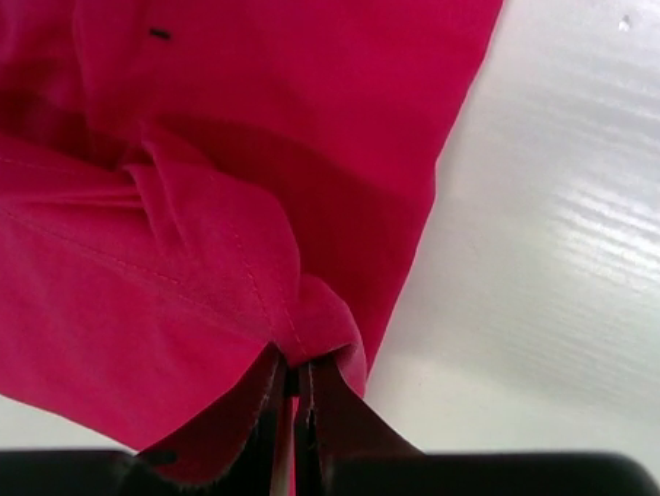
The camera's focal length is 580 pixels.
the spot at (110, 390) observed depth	22.1 cm.
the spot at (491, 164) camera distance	17.8 cm.
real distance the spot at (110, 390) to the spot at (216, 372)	5.3 cm.
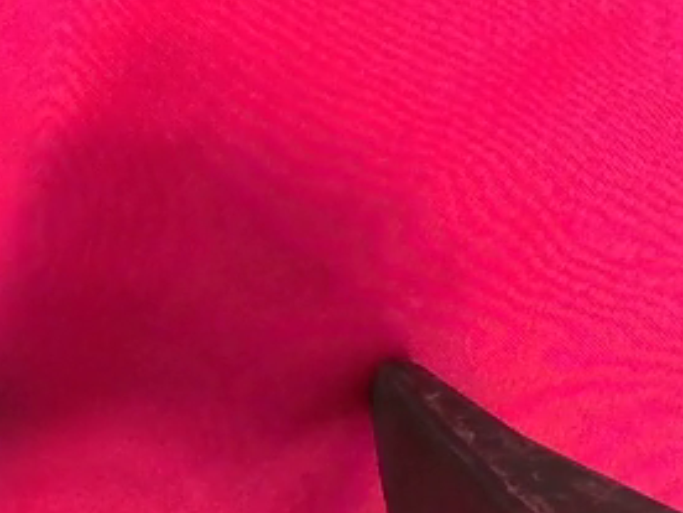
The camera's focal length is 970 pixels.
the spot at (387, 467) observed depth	14.8 cm.
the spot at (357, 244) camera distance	14.2 cm.
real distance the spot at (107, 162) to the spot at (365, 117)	3.7 cm.
